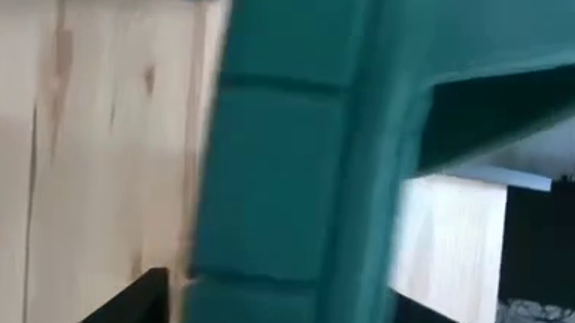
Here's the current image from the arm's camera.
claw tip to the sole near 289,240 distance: 45 millimetres.
